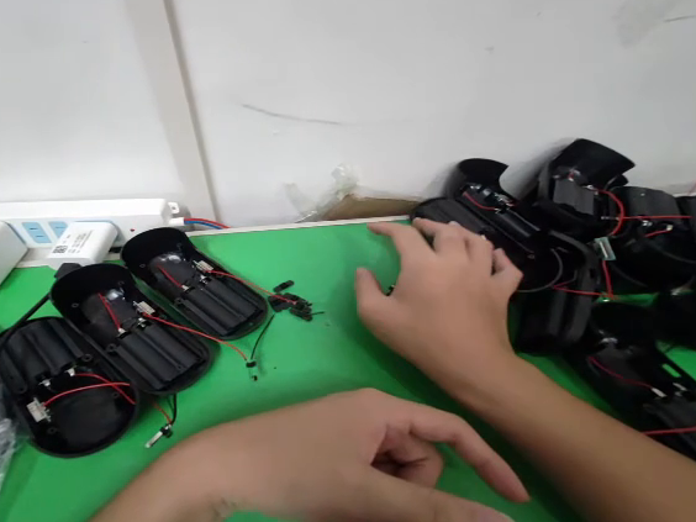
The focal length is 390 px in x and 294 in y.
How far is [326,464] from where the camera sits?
0.173 m

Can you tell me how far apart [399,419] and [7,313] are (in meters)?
0.317

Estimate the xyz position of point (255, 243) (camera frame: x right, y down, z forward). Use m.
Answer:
(-0.091, -0.024, 0.370)

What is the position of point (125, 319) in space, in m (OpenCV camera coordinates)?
(-0.168, 0.059, 0.275)

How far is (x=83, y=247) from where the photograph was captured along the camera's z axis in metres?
0.277

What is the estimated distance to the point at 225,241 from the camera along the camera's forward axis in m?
0.367

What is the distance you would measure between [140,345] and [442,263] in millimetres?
222

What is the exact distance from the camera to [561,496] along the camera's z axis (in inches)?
9.79

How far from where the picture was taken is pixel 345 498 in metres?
0.165

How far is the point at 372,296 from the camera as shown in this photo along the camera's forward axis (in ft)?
0.945

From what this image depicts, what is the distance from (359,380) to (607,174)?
0.357m

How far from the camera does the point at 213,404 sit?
0.269 m

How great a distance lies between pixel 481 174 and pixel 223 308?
0.314m

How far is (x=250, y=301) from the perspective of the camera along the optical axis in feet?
0.974

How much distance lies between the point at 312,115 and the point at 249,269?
186 millimetres

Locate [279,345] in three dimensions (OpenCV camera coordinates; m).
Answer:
(-0.055, 0.084, 0.306)

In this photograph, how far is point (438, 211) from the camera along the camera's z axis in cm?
38.6

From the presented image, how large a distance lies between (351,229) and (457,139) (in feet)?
0.504
